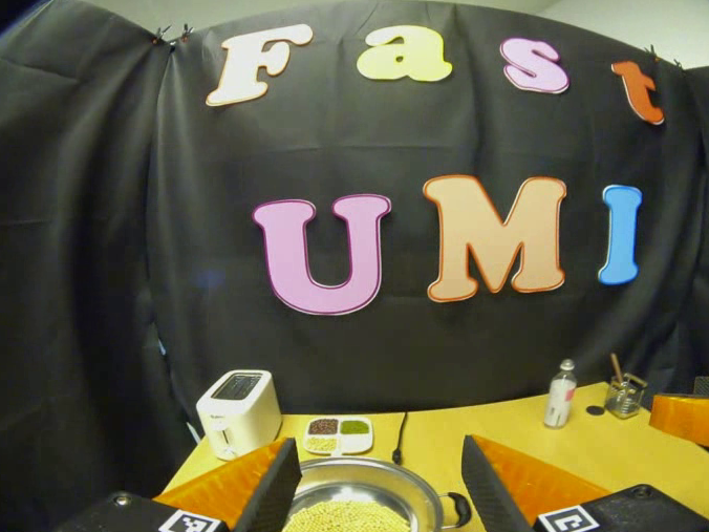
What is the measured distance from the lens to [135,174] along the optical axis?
0.722 metres

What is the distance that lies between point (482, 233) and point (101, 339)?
88.4cm

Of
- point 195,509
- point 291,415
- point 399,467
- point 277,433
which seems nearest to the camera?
point 195,509

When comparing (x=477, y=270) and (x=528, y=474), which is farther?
(x=477, y=270)

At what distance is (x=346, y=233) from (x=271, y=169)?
0.247 metres

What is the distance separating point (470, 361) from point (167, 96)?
1.174 metres

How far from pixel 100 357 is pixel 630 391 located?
1.222 m

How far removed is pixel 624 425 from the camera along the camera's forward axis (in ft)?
1.654

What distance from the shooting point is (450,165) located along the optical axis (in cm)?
67.8

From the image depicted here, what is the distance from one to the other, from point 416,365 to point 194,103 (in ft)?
3.174

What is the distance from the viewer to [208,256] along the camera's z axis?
759mm

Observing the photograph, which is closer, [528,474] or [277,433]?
[528,474]

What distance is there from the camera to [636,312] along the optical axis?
2.236 ft

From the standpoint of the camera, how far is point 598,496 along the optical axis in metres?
0.060

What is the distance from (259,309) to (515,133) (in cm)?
75.8

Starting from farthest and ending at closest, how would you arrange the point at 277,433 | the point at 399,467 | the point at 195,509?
the point at 277,433
the point at 399,467
the point at 195,509

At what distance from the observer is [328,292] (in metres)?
0.739

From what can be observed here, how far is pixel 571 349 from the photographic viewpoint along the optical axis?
70.6 centimetres

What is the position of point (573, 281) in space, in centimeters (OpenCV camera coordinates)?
(52.6, 3.3, 68.5)

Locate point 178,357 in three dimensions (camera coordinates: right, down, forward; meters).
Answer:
(-0.481, 0.268, 0.788)

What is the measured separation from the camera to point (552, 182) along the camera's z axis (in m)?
0.655

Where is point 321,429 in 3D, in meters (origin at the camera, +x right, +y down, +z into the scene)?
(-0.080, 0.413, 0.666)

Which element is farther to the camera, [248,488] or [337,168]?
[337,168]
